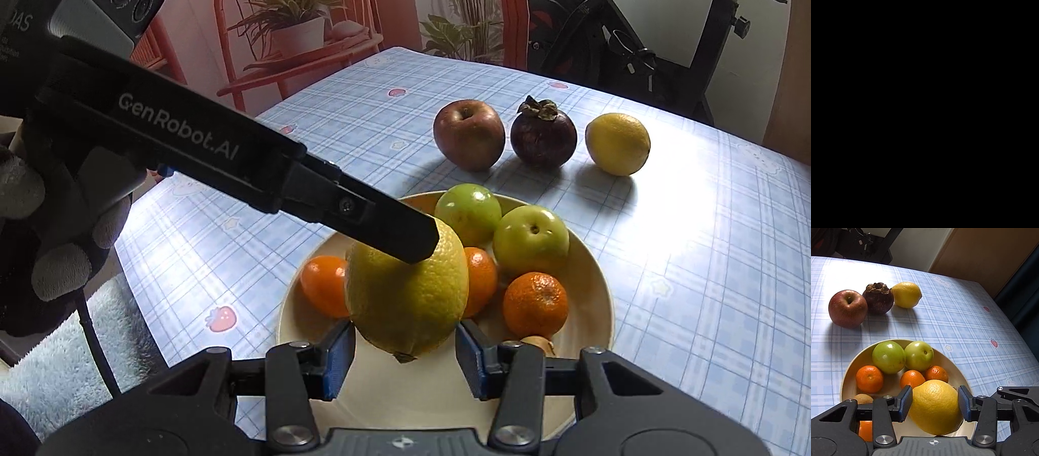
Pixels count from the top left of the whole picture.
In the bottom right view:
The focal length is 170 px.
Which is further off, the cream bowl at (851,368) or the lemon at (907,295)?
the lemon
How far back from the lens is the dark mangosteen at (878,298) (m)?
0.277 m
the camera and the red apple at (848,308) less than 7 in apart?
nope
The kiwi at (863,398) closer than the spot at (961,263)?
yep
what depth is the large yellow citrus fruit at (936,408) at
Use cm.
13.5 cm
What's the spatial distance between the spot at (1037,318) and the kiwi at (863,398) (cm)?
63.8 cm
